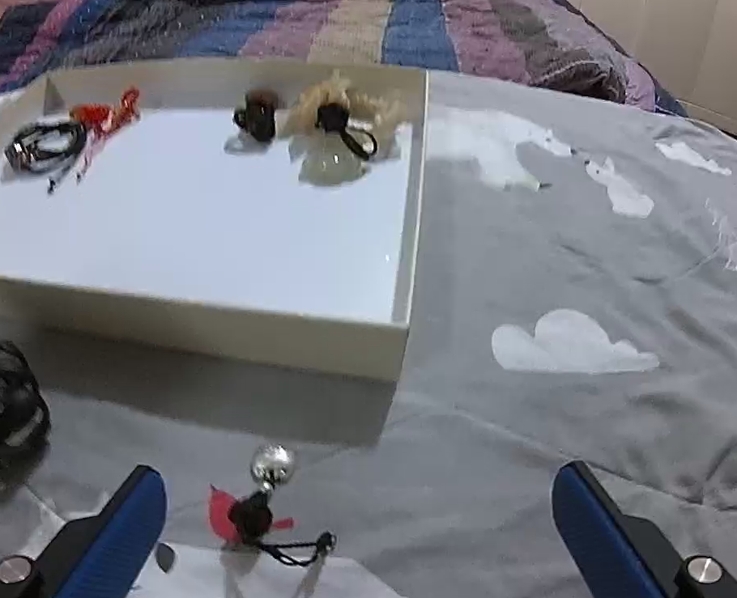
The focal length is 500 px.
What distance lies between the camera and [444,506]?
160 millimetres

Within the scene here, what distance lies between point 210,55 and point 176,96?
790mm

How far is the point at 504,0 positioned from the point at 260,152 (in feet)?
5.177

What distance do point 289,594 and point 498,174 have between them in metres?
0.255

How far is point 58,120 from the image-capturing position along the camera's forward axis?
1.137 ft

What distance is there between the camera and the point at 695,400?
0.624 feet

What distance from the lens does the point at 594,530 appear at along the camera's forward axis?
0.086 meters

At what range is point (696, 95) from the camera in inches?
80.17

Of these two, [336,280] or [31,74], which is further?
[31,74]

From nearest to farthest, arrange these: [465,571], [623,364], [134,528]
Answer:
1. [134,528]
2. [465,571]
3. [623,364]

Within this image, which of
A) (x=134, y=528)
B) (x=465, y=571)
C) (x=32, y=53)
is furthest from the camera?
(x=32, y=53)

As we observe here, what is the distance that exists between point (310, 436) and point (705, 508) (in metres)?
0.163

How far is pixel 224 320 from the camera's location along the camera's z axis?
0.175 metres

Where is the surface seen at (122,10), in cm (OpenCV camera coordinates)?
(-80.9, -97.7, 131.8)

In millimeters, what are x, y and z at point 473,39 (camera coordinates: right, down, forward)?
(257, -636, 1083)

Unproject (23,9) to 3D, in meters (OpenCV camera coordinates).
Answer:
(-1.178, -1.029, 1.201)

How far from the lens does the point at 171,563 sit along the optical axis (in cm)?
13.8

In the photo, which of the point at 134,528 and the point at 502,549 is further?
the point at 502,549

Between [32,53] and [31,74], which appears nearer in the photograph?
[31,74]

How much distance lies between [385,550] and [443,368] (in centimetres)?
7.8

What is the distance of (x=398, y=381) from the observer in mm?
194

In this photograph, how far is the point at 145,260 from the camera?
0.233m

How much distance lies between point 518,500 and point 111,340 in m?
0.179
